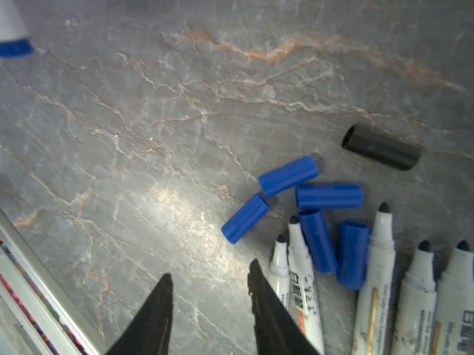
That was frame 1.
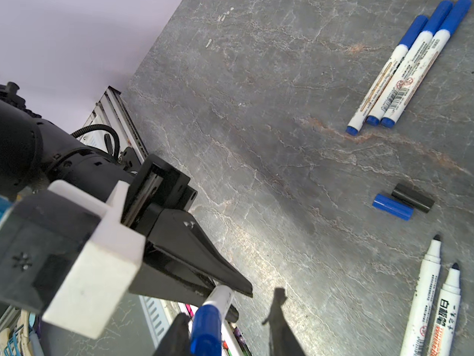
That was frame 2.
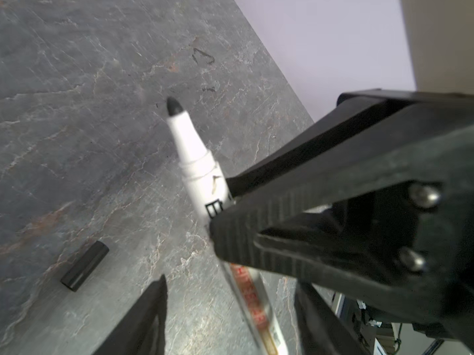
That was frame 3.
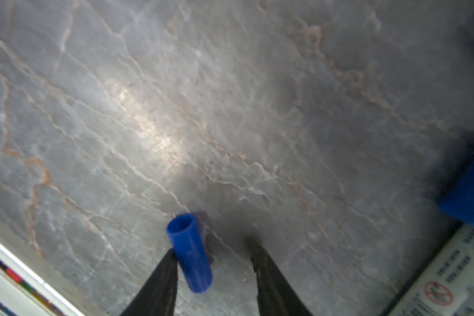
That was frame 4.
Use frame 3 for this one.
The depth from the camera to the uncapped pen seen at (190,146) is 7.1 cm.
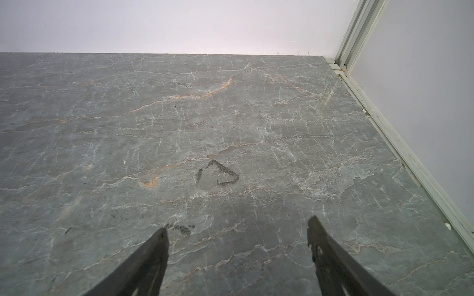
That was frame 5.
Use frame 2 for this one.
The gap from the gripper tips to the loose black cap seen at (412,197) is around 23.9 cm.
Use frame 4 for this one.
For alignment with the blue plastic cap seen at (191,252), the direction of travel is left.
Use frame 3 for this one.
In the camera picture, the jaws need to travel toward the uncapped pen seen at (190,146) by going up.
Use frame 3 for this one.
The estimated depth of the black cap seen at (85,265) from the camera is 16.9 cm.
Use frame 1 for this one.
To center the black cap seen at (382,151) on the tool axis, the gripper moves 9.4 cm to the right and 4.7 cm up.
